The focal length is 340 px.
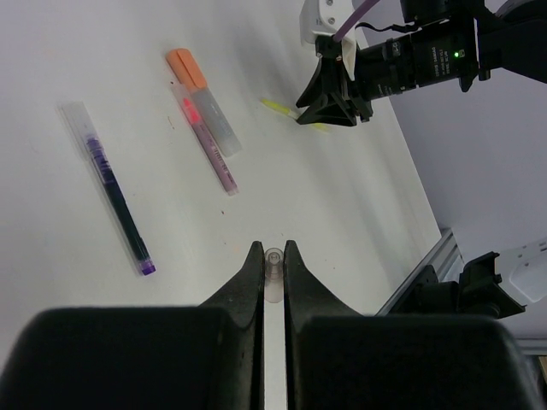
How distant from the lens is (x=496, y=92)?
67.6 centimetres

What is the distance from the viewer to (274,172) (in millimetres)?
401

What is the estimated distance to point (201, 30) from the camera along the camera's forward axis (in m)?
0.376

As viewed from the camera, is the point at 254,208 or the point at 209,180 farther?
the point at 254,208

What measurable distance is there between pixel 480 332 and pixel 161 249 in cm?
26.8

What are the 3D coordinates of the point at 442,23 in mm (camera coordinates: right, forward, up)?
(160, 323, 179)

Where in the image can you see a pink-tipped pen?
[209,149]

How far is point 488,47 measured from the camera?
309 mm

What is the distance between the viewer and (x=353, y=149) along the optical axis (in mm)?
559

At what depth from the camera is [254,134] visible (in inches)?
15.49

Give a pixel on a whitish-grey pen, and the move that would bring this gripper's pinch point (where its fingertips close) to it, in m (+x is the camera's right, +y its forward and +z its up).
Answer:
(218, 124), offset (-0.059, 0.192, 0.102)

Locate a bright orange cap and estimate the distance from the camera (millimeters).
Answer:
(186, 69), 326 millimeters

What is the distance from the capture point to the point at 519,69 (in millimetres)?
304

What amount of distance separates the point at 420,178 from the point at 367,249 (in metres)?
0.334

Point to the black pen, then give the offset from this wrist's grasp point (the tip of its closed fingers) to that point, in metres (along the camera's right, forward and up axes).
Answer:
[112,192], offset (-0.124, 0.104, 0.029)

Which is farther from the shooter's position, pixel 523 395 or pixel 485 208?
pixel 485 208

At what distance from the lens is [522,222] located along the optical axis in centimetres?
70.3

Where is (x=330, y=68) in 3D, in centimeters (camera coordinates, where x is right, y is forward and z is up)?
(5.5, 35.4, 14.6)

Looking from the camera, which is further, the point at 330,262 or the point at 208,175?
the point at 330,262

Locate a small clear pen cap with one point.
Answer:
[273, 272]

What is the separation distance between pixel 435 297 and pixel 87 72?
0.542 metres

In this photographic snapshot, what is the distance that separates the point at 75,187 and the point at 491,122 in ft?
2.503
